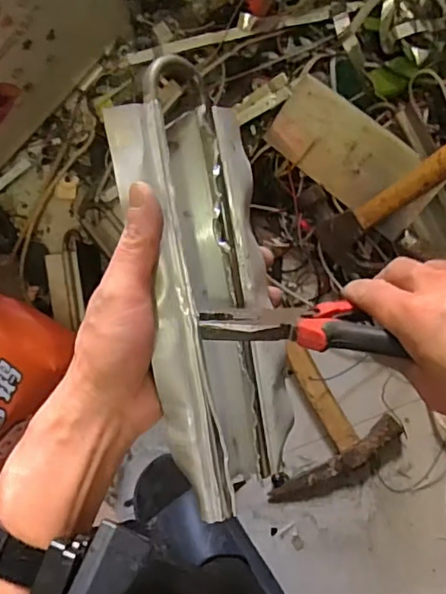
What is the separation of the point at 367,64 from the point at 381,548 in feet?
1.988

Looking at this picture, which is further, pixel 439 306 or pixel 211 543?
pixel 211 543

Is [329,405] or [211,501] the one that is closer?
[211,501]

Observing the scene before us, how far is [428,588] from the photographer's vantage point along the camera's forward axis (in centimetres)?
66.5

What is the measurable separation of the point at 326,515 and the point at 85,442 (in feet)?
1.569

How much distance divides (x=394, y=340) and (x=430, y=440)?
431 millimetres

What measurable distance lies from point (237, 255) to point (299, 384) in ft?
1.175

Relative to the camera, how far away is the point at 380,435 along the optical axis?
693 mm

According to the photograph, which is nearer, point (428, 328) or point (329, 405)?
point (428, 328)

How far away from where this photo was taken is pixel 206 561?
0.601 m

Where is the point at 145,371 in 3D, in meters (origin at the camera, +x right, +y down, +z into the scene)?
(-0.045, 0.044, 0.323)

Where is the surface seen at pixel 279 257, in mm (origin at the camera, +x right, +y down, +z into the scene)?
(75, -52, 748)

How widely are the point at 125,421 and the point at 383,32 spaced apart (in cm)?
61.4

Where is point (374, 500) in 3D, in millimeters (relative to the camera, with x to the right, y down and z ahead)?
(187, 252, 687)

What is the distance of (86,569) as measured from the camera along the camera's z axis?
26.9cm

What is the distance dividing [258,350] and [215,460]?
8.2 cm

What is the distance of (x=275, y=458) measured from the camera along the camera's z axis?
0.402m

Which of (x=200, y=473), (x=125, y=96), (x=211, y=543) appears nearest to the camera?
(x=200, y=473)

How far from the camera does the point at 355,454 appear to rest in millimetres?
689

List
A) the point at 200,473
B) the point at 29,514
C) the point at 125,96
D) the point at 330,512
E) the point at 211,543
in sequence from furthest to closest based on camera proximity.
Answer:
the point at 125,96
the point at 330,512
the point at 211,543
the point at 200,473
the point at 29,514

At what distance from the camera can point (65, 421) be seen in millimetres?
300

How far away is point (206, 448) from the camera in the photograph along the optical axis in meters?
0.347

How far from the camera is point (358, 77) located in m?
0.737
